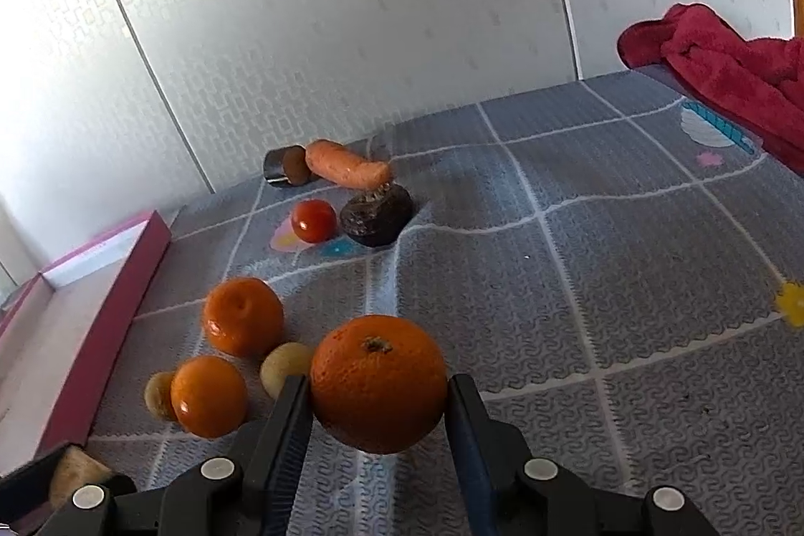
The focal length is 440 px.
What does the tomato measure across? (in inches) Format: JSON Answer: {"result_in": 1.1}
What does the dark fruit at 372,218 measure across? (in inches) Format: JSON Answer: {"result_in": 1.7}
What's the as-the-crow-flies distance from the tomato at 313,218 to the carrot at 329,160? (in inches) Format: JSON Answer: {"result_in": 3.0}
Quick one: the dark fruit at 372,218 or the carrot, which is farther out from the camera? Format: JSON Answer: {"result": "carrot"}
